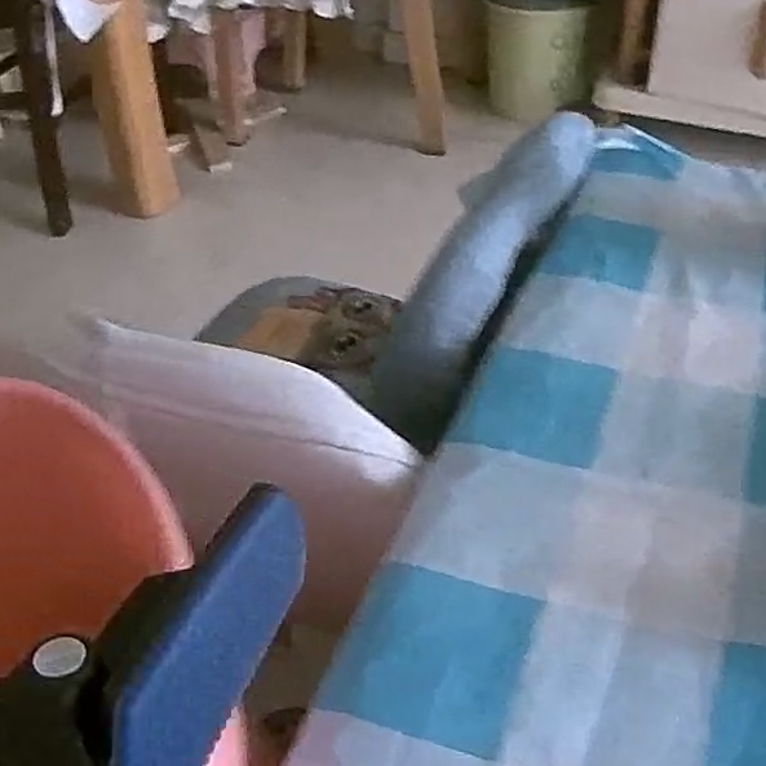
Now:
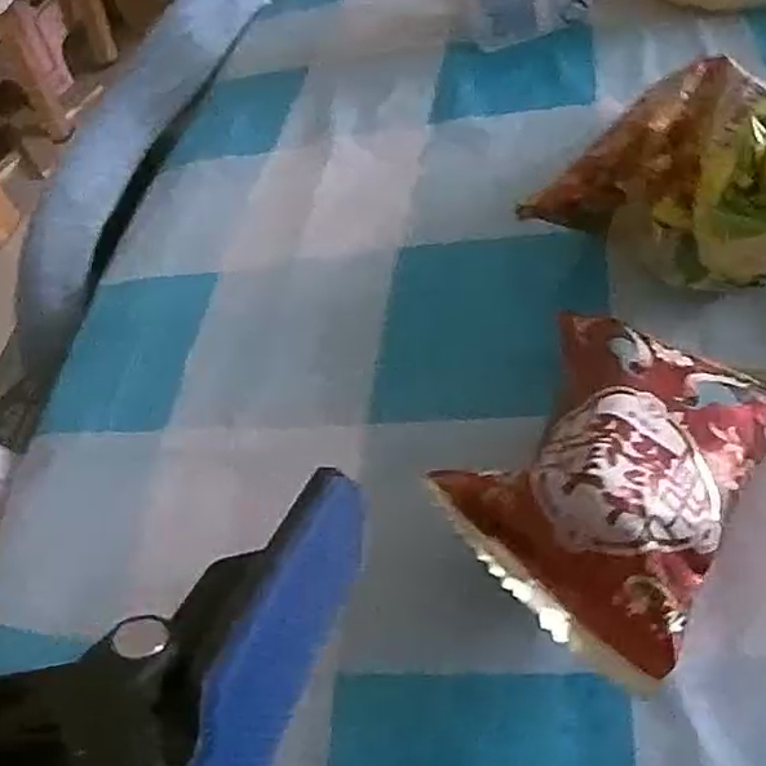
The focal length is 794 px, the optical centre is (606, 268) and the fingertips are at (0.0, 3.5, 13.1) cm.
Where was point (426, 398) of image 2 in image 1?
out of view
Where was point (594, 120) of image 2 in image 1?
out of view
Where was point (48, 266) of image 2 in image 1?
[451, 315]
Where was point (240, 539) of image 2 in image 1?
[663, 554]
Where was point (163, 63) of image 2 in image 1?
[539, 184]
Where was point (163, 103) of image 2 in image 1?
[537, 215]
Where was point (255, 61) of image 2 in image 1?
[609, 207]
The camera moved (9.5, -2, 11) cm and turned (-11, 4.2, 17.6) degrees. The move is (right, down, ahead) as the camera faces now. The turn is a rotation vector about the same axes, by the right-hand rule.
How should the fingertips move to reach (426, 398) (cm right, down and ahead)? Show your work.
Same point in image 1: out of view, so can't triangulate
Estimated depth ≈ 17.1 cm
Right of the camera ≈ -4.0 cm
Down from the camera ≈ 2.9 cm
From the fingertips = (right, down, depth) - fingertips = (-4.0, 2.9, 17.1) - (0.0, 3.5, 13.1) = (-4.0, -0.6, 4.0) cm
Would the fingertips close on that exact spot? no
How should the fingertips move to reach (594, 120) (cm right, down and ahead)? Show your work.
Same point in image 1: out of view, so can't triangulate
Estimated depth ≈ 23.8 cm
Right of the camera = (x - centre x) * depth / focal length = (594 - 606) * 23.8 / 794 = -0.4 cm
Down from the camera = (y - centre y) * depth / focal length = (120 - 268) * 23.8 / 794 = -4.4 cm
From the fingertips = (right, down, depth) - fingertips = (-0.4, -4.4, 23.8) - (0.0, 3.5, 13.1) = (-0.4, -7.9, 10.7) cm
Would the fingertips close on that exact spot? no
